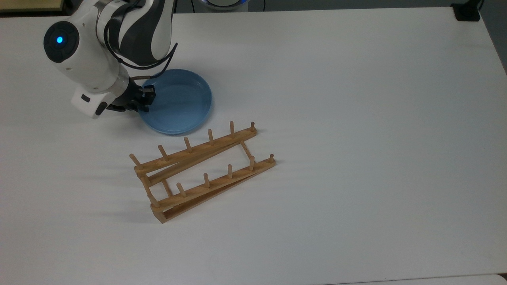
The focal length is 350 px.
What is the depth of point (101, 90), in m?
0.705
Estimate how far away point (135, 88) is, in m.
0.806
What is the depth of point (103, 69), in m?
0.659
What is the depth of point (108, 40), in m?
0.645
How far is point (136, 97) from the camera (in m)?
0.845
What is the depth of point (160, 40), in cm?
64.2
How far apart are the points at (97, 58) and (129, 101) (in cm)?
17.9
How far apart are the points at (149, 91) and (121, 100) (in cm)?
8.1
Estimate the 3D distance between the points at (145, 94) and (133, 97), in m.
0.052
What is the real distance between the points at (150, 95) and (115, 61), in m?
0.150
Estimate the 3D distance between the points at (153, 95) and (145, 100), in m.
0.052
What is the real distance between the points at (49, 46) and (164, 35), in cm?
19.3
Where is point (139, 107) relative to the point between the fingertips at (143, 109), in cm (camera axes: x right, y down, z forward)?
-0.8, -0.4, -0.9
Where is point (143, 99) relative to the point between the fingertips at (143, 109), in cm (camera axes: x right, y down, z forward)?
1.8, -1.8, -5.1
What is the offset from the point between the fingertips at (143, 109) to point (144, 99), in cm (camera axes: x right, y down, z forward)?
1.9, -1.8, -5.1
